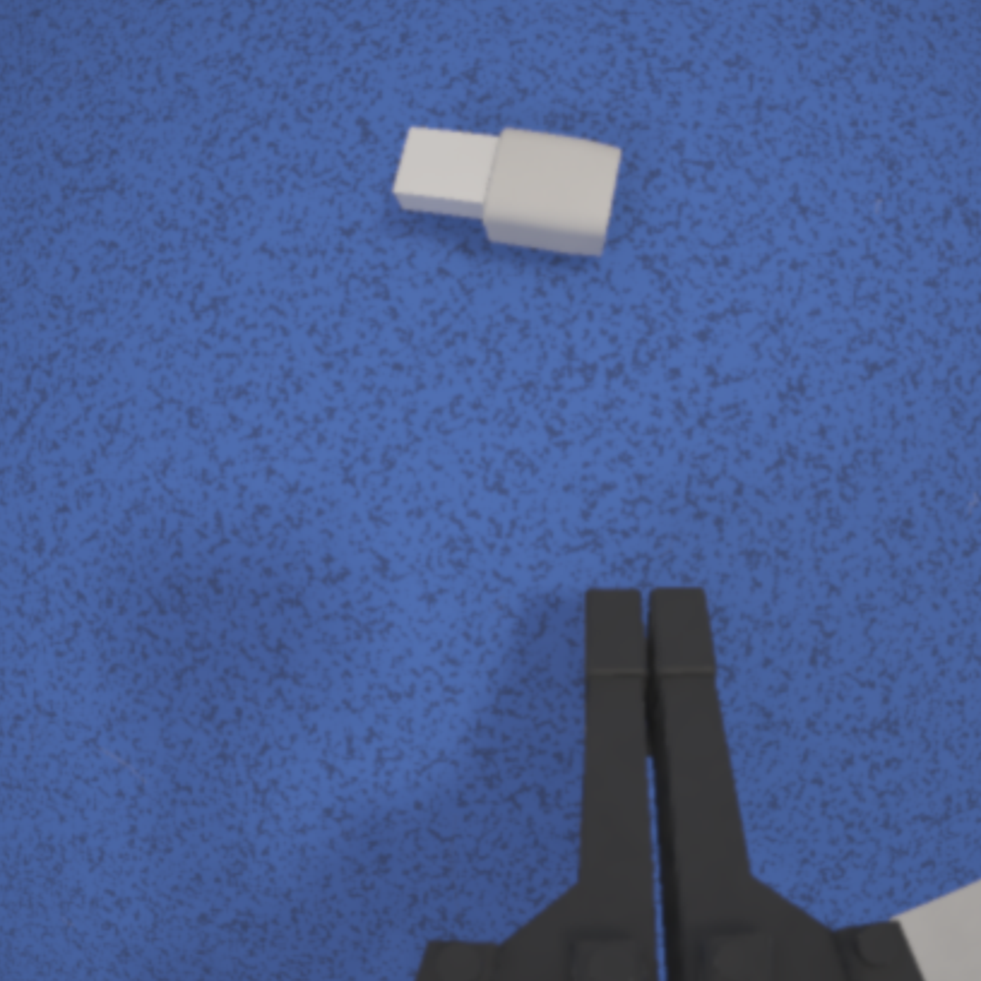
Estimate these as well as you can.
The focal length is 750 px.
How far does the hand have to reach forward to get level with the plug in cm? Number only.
4.4
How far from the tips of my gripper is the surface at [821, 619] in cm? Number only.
3.8
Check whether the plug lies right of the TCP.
nope
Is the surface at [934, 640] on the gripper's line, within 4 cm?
nope
